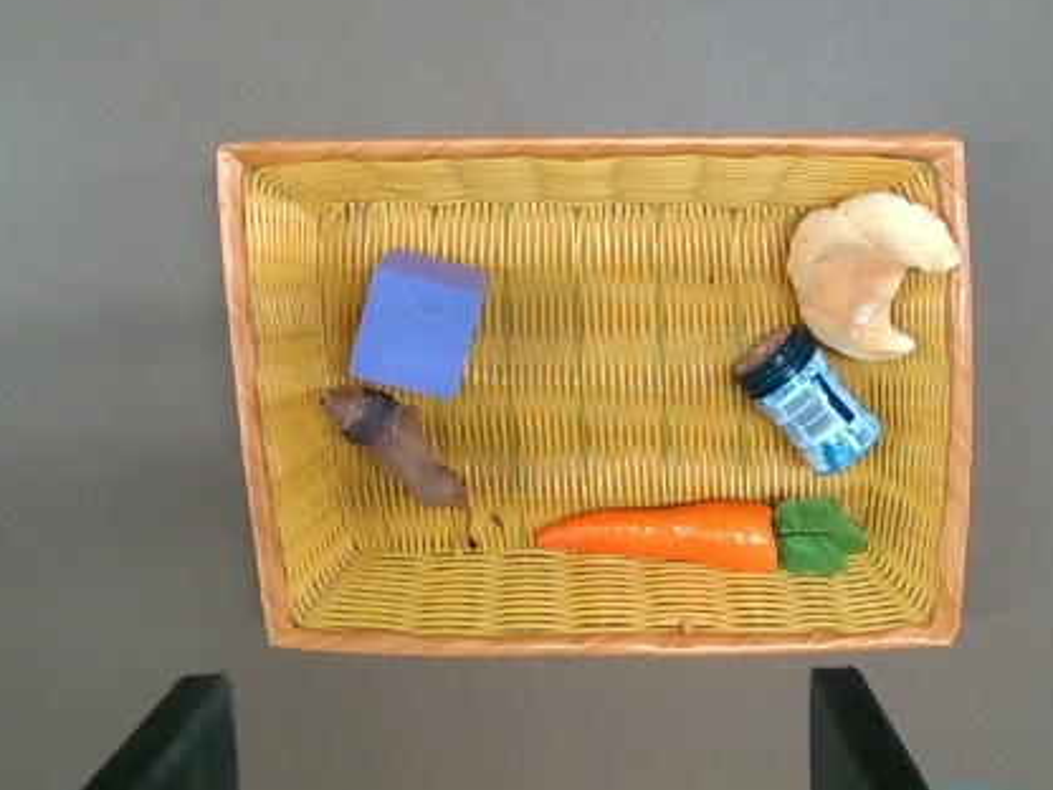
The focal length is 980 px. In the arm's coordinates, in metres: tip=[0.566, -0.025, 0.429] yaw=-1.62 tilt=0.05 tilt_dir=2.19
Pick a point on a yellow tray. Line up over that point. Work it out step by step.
Yellow tray: at (585, 624)
Spot straight below the gripper: (591, 325)
Error right in the picture ≈ -0.005 m
Error up in the picture ≈ -0.164 m
Picture right, in the arm's axes = (cos(yaw), sin(yaw)) = (cos(-1.62), sin(-1.62)) = (-0.049, -0.999)
Picture up, in the arm's axes = (-sin(yaw), cos(yaw)) = (0.999, -0.049)
Move = error right × picture right + error up × picture up = -0.005 × (-0.049, -0.999) + (-0.164) × (0.999, -0.049) = (-0.164, 0.013) m
New position = tip + move = (0.566, -0.025) + (-0.164, 0.013) = (0.402, -0.012) m
Distance to move = √((-0.164)² + 0.013²) = 0.165 m
Lined up before the move (within 0.02 m)? 0.165 ≥ 0.02, so no
